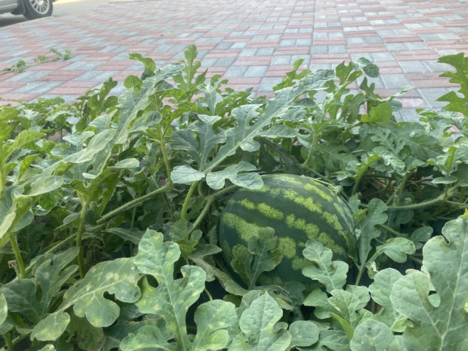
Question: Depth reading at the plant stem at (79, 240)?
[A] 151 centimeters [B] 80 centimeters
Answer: B

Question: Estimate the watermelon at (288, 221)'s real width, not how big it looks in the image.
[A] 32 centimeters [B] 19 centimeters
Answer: B

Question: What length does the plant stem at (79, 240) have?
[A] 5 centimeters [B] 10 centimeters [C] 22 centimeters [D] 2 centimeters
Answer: B

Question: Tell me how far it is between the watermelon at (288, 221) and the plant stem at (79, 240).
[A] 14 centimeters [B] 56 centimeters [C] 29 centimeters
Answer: C

